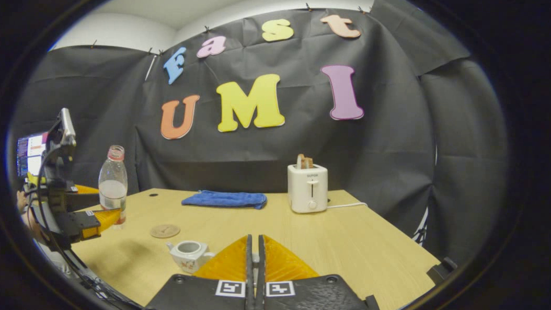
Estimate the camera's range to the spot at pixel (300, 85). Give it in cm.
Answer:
72
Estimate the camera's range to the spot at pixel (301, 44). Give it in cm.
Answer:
73
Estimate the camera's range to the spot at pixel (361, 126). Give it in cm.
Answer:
65
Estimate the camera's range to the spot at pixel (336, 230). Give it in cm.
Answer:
37
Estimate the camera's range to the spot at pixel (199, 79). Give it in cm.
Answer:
88
